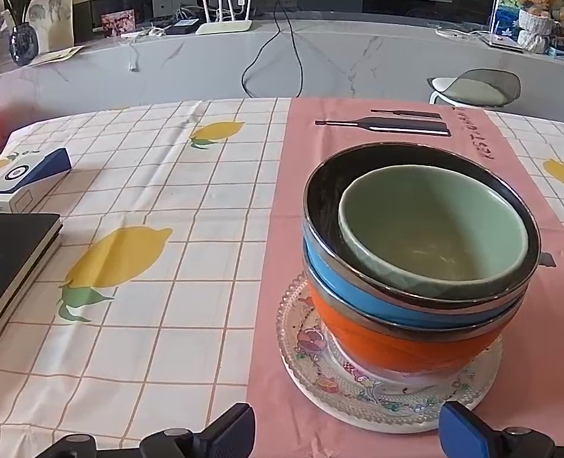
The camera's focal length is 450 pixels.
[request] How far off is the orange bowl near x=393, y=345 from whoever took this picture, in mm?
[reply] The camera is 199 millimeters from the orange bowl near x=393, y=345.
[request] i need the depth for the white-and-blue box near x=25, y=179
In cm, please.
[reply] Looks like 44.8 centimeters.
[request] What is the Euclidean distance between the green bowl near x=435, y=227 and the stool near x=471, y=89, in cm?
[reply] The distance is about 118.3 centimeters.
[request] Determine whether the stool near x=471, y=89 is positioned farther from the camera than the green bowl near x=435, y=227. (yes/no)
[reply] yes
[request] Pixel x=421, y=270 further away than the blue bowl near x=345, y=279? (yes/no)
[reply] yes
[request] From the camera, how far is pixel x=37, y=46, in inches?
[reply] The depth is 64.3 inches.
